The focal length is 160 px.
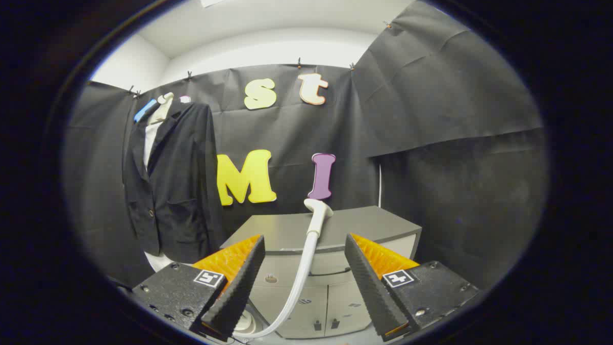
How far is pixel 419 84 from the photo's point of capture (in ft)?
1.38

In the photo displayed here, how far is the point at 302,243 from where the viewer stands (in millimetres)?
371

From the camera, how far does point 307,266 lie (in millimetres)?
281

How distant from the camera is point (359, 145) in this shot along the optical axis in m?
0.91

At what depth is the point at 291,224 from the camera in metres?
0.54

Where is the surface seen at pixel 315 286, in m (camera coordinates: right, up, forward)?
(0.025, -0.360, 0.347)

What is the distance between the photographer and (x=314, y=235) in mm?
348

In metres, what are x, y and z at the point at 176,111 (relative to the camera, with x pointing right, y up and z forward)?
(-0.463, 0.247, 0.399)

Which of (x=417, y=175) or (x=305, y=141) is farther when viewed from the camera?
(x=305, y=141)

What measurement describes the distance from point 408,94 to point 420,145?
9.92 inches

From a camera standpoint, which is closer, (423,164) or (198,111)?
(198,111)

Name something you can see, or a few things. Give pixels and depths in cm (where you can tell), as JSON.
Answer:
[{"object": "dark jacket", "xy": [173, 186], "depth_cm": 37.1}, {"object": "grey cabinet", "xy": [364, 224], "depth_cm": 47.2}, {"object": "hanger", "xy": [164, 107]}, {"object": "steamer hose", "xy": [298, 282], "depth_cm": 24.5}]

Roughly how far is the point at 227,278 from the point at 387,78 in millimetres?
895

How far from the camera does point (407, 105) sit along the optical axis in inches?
20.50

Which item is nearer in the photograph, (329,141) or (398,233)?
(398,233)

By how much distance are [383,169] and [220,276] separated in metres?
0.92

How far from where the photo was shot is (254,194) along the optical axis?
860 millimetres

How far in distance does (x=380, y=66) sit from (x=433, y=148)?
0.55 meters
